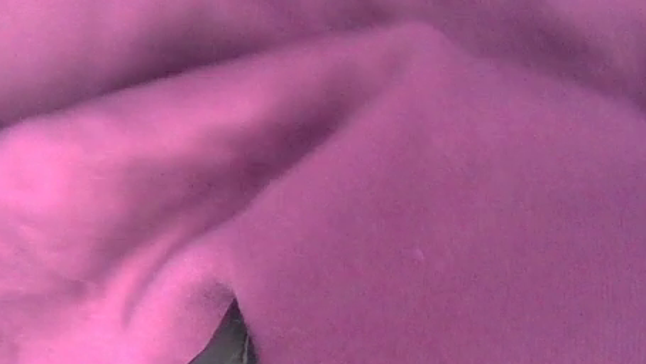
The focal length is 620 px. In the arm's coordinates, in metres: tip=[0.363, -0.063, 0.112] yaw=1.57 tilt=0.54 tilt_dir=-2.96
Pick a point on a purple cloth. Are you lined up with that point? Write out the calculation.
Purple cloth: at (477, 125)
Going straight down, the gripper lands at: (295, 207)
Offset right in the image ~ 0.057 m
Offset up in the image ~ 0.039 m
Image right, in the arm's axes = (cos(yaw), sin(yaw)) = (cos(1.57), sin(1.57)) = (0.001, 1.000)
Image up, in the arm's axes = (-sin(yaw), cos(yaw)) = (-1.000, 0.001)
Move = offset right * image right + offset up * image up = 0.057 * (0.001, 1.000) + 0.039 * (-1.000, 0.001) = (-0.039, 0.057) m
New position = tip + move = (0.363, -0.063) + (-0.039, 0.057) = (0.324, -0.006) m
Distance to move = sqrt((-0.039)**2 + 0.057**2) = 0.069 m
Lined up (within 0.02 m)? 0.069 >= 0.02, so no
